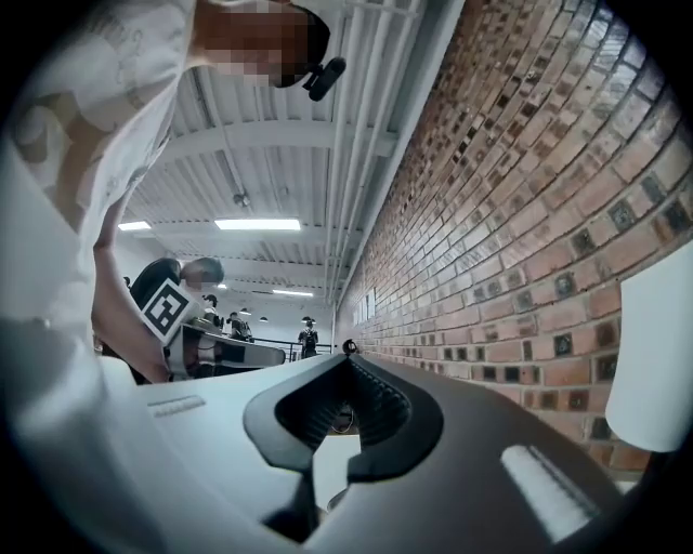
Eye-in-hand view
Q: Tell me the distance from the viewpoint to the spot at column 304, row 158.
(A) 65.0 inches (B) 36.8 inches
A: A
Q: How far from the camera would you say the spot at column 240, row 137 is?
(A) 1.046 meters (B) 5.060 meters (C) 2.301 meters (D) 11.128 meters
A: A
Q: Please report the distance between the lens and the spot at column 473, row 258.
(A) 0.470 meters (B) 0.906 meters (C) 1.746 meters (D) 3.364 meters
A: A
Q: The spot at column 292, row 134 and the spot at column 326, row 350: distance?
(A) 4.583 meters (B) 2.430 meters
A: A
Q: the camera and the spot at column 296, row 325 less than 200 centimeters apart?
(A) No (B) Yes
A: A
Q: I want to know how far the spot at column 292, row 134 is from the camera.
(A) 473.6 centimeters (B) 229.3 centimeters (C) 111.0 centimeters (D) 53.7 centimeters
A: C
